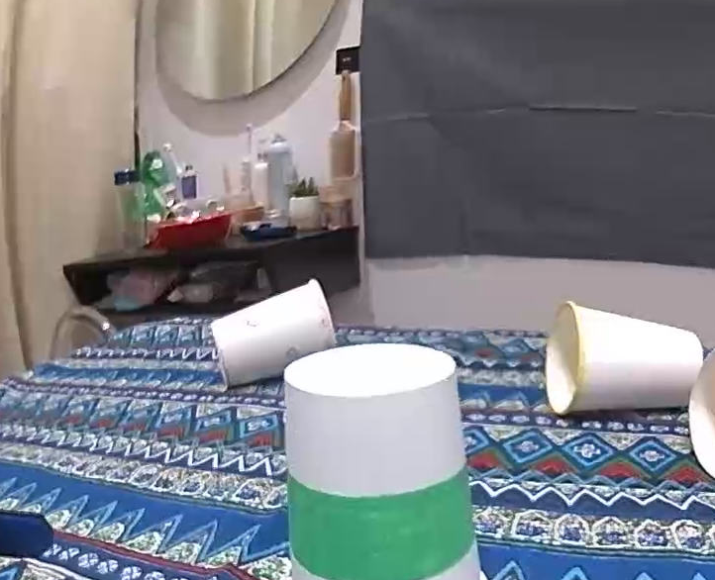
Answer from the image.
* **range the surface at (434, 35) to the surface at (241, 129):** 50.6 cm
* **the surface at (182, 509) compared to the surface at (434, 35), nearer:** the surface at (182, 509)
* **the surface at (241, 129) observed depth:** 143.7 cm
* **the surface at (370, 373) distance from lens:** 17.8 cm
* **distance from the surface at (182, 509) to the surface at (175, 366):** 27.8 cm
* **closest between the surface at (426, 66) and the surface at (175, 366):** the surface at (175, 366)
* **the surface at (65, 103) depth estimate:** 131.0 cm
